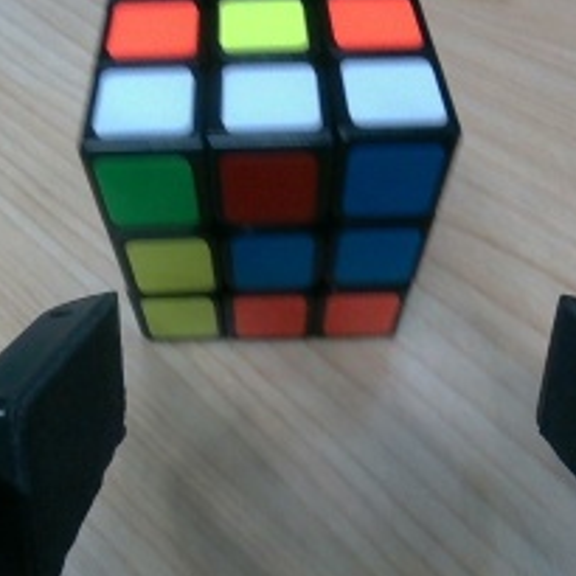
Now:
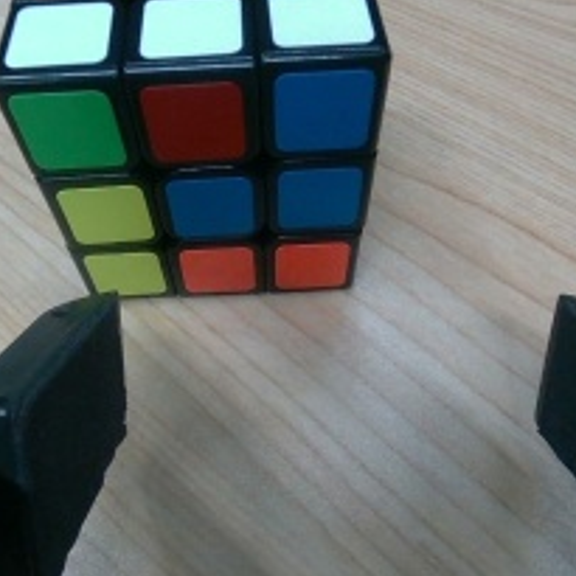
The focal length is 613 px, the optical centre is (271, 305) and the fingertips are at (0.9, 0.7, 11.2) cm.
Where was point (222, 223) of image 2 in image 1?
[281, 276]
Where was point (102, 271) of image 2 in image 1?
[158, 315]
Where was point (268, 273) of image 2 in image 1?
[317, 321]
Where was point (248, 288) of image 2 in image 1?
[297, 333]
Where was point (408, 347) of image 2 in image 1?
[447, 392]
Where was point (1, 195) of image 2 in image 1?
[51, 230]
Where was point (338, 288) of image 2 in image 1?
[383, 335]
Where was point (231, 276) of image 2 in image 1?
[282, 323]
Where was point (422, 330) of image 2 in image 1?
[460, 375]
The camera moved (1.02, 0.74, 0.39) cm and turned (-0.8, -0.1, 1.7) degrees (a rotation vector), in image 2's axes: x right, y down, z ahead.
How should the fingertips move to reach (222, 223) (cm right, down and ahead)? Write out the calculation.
In image 1: (281, 276)
Lens distortion: small
With the camera's turn undone = (281, 276) rotated by (0.8, 0.1, -1.7) degrees = (281, 267)
Shift in x = 281 - 222 = 59 px
Pixels from centre = 281 - 271 = 10 px
Depth = (focal length * move right - pixels from centre * move ahead) / shift = (613 * 1.02 - 10 * 0.39) / 59 = (625.26 - 3.9) / 59 = 621.36 / 59 = 10.5 cm
Right of the camera = (x - centre x) * depth / focal length = (222 - 271) * 10.5 / 613 = -0.8 cm
Down from the camera = (y - centre y) * depth / focal length = (223 - 305) * 10.5 / 613 = -1.4 cm
Offset = (right, down, depth) - fingertips = (-0.8, -1.4, 10.5) - (0.9, 0.7, 11.2) = (-1.7, -2.1, -0.7) cm
Would closing now pinch that exact spot? no
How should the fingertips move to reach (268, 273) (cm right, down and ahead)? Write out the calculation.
In image 1: (317, 321)
Lens distortion: small
With the camera's turn undone = (317, 321) rotated by (0.8, 0.1, -1.7) degrees = (318, 311)
Shift in x = 318 - 268 = 50 px
Pixels from centre = 318 - 271 = 47 px
Depth = (focal length * move right - pixels from centre * move ahead) / shift = (613 * 1.02 - 47 * 0.39) / 50 = (625.26 - 18.33) / 50 = 606.93 / 50 = 12.1 cm
Right of the camera = (x - centre x) * depth / focal length = (268 - 271) * 12.1 / 613 = -0.1 cm
Down from the camera = (y - centre y) * depth / focal length = (273 - 305) * 12.1 / 613 = -0.6 cm
Offset = (right, down, depth) - fingertips = (-0.1, -0.6, 12.1) - (0.9, 0.7, 11.2) = (-1.0, -1.3, 0.9) cm
Would closing now pinch that exact spot? maybe
